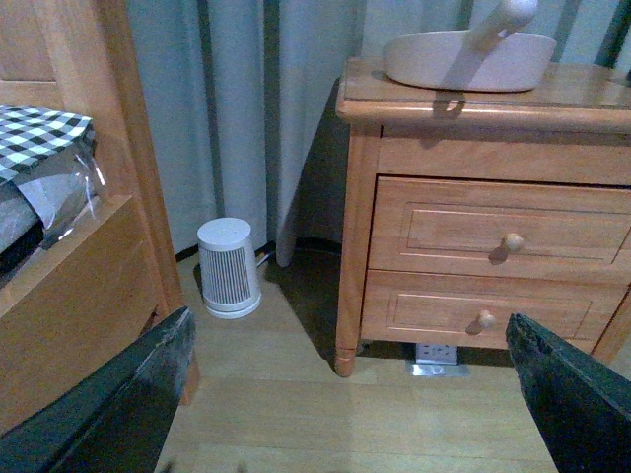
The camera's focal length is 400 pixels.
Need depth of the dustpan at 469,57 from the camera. around 17.4 in
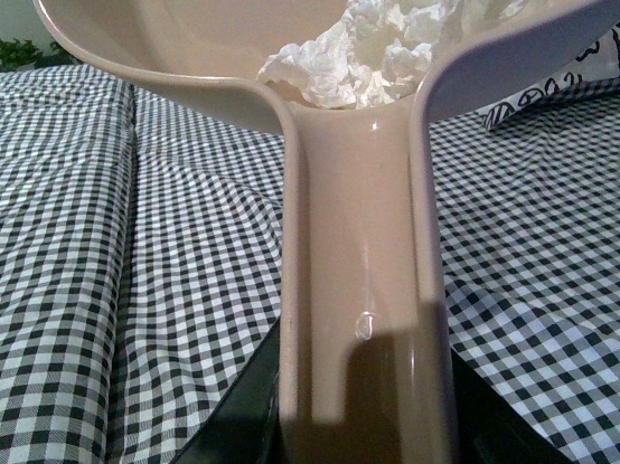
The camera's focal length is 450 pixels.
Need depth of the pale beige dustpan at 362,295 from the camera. around 3.3 in
